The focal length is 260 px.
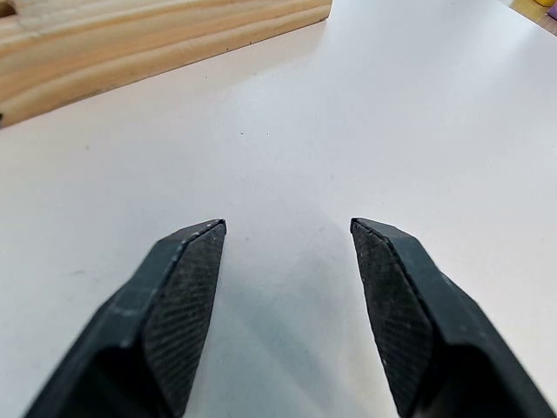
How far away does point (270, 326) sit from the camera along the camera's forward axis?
0.307 ft

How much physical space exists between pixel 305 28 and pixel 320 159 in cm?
14.2

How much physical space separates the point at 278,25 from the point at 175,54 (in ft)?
0.273

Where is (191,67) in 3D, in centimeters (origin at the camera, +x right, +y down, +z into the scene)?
(-5.9, -9.6, 16.9)

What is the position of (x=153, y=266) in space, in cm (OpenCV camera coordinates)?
(-3.1, 1.1, 6.3)

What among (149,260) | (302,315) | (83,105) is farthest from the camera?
(83,105)

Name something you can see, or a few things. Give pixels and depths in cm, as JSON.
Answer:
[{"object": "board", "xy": [131, 43], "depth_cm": 14.1}]

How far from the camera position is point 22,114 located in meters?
0.127

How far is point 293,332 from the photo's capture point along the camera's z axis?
94 mm

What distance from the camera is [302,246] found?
0.112 metres

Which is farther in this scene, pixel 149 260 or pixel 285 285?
pixel 285 285

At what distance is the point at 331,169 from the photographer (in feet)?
0.452

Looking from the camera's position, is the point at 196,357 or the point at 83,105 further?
the point at 83,105

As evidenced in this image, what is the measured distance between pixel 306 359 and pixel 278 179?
7.8 cm

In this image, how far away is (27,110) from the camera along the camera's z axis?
5.03 inches

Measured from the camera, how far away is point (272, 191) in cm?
12.5

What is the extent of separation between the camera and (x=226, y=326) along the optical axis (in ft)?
0.299

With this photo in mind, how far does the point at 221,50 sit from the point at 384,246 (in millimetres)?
176
